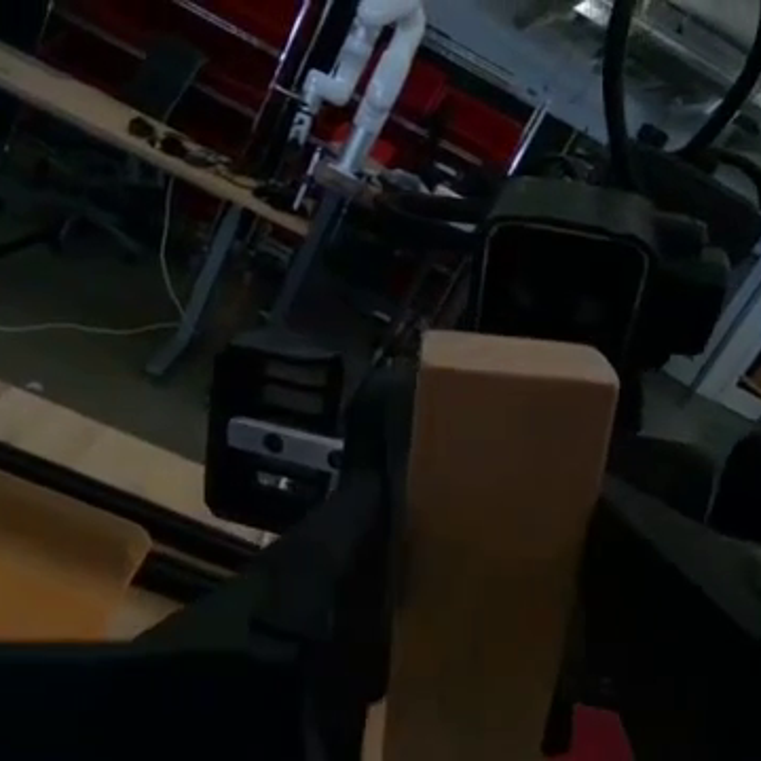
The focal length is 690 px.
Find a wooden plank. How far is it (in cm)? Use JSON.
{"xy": [516, 398], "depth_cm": 8.8}
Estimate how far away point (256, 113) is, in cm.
333.3
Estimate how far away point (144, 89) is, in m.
3.18
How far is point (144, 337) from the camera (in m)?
2.79
